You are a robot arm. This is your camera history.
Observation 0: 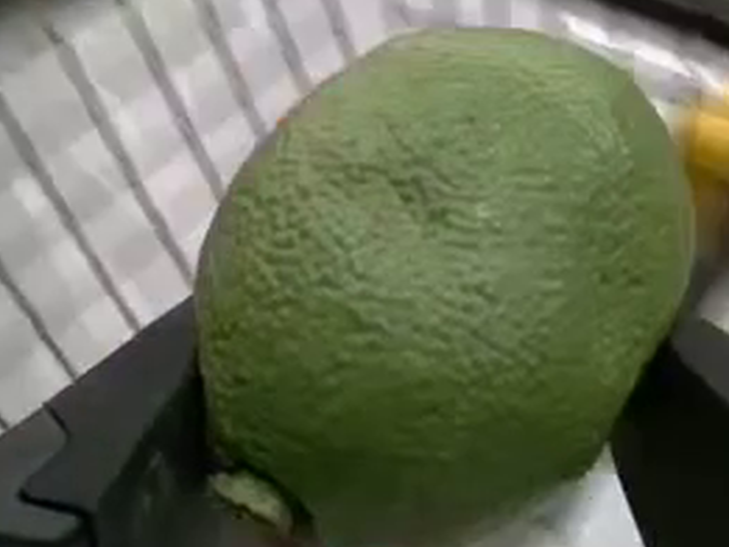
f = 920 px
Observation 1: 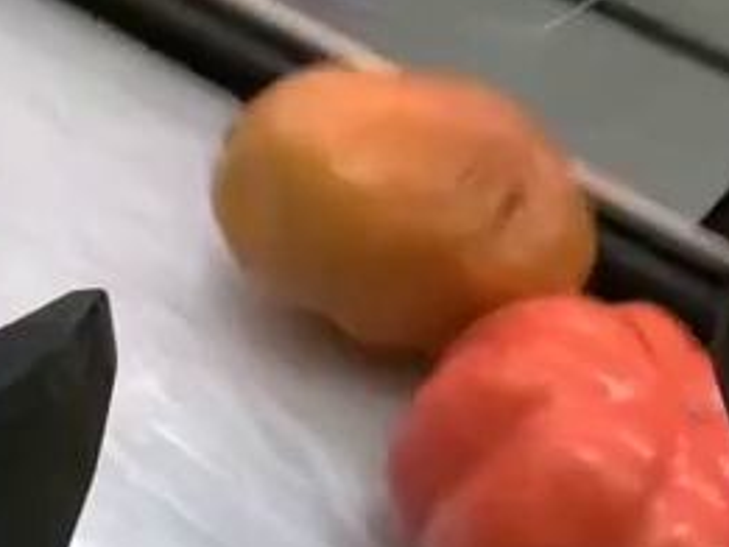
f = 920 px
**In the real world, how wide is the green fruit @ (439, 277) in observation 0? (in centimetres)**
It measures about 4.5 centimetres.

